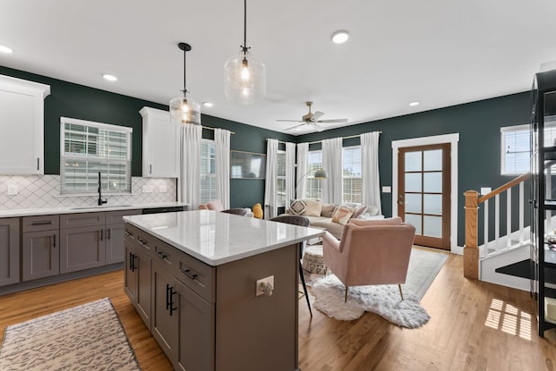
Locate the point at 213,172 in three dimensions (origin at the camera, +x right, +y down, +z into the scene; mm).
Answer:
(-1438, -301, 5391)

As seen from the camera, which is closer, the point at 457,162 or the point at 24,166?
the point at 24,166

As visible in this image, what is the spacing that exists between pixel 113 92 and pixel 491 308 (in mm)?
5920

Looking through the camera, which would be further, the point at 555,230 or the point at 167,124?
the point at 167,124

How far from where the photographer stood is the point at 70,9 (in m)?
2.12

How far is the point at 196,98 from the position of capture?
4309 mm

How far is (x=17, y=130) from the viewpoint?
3.10 meters

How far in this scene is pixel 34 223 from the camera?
2937mm

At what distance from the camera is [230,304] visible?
1258 millimetres

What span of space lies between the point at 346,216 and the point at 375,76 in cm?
264

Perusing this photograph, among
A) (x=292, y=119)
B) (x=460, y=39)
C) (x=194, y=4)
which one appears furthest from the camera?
(x=292, y=119)

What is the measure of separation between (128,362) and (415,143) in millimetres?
5535

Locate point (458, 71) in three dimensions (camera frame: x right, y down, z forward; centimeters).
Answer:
(239, -150, 314)

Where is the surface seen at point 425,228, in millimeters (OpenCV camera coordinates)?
(3050, 886, 4916)

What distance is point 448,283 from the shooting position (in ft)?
10.1

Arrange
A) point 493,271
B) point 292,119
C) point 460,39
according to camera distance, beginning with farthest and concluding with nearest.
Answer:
point 292,119, point 493,271, point 460,39

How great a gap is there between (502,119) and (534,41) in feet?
6.40

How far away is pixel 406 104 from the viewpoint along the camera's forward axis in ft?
14.6

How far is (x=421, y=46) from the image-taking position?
2.58 metres

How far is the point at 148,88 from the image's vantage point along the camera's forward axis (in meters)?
3.89

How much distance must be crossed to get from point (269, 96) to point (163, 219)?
109 inches

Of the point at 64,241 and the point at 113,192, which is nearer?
the point at 64,241

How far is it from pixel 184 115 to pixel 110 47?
117 cm
